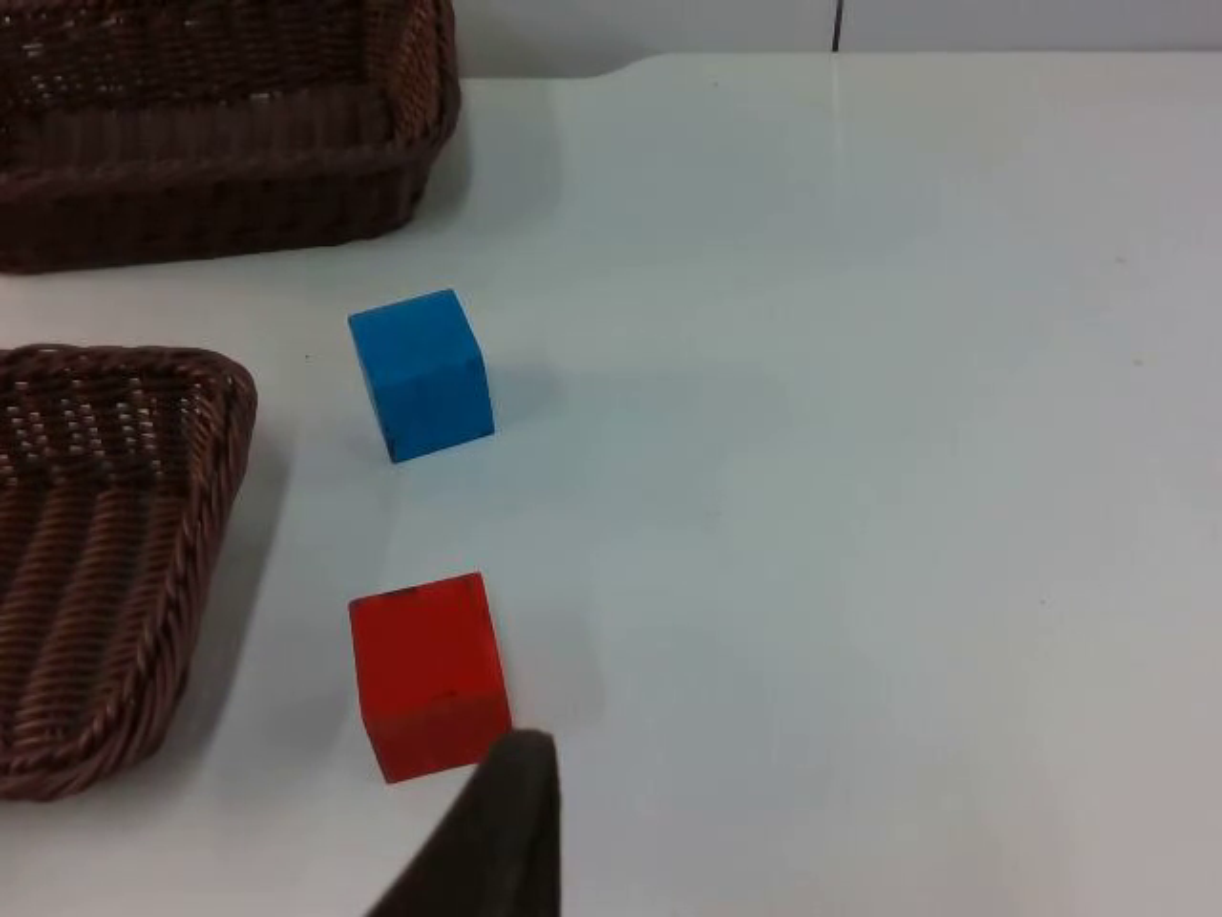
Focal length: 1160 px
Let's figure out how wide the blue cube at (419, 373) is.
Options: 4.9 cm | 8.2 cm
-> 4.9 cm
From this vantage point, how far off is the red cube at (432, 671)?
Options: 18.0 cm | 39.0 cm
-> 39.0 cm
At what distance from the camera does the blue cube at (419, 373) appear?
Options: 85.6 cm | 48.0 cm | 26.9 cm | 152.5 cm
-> 48.0 cm
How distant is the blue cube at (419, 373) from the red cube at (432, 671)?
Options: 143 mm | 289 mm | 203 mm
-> 143 mm
